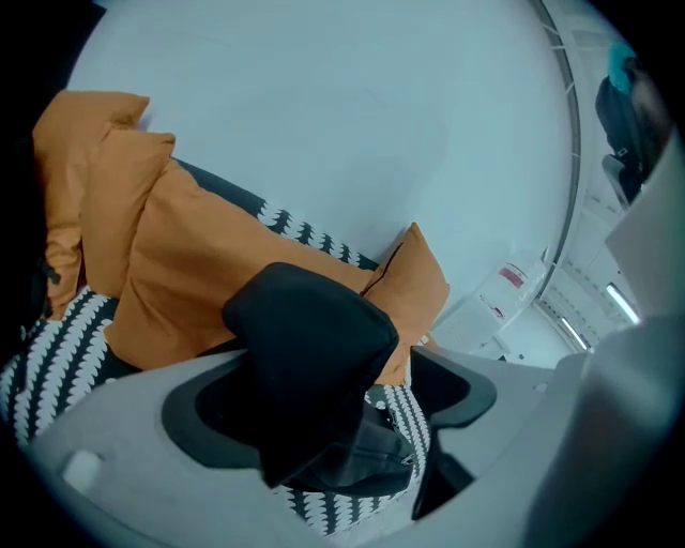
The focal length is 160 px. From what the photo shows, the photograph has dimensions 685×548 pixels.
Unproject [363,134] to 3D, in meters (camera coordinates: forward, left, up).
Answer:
(0.342, -0.056, 0.356)

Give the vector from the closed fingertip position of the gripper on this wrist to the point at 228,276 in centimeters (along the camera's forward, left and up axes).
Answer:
(12.0, 19.0, 4.6)

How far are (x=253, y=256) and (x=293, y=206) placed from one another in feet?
0.724

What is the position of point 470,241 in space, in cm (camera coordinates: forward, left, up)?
(68.8, -65.3, 15.6)

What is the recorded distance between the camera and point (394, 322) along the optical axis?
485 millimetres

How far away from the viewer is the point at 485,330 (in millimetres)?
819

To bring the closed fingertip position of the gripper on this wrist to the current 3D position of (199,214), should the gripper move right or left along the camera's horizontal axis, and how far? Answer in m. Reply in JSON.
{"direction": "left", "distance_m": 0.234}

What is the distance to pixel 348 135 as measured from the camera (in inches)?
13.26

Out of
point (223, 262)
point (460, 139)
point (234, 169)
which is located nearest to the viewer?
point (223, 262)

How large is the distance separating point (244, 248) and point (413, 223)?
0.504m

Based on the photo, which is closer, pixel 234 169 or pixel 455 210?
pixel 234 169

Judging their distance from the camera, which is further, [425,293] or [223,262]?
[425,293]

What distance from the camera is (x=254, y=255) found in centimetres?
25.6

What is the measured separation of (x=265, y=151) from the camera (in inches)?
12.35

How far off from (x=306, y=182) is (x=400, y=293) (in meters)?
0.417

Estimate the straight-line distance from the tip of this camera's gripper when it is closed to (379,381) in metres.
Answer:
0.540

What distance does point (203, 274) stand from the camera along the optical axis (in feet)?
0.680

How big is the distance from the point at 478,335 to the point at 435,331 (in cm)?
32.4

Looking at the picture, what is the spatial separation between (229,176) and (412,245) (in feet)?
1.837

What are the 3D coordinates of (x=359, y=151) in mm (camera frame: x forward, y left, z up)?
(368, -46, 318)

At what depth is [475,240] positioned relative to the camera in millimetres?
699

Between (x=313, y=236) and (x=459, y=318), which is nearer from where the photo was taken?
(x=313, y=236)

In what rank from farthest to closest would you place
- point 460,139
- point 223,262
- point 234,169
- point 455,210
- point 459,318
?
point 459,318 > point 455,210 > point 460,139 > point 234,169 > point 223,262

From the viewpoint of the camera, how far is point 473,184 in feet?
1.647

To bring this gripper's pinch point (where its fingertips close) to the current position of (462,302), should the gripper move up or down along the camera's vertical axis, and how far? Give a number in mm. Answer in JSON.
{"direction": "down", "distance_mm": 170}

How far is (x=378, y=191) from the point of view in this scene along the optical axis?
446 millimetres

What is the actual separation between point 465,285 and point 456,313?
9.29 inches
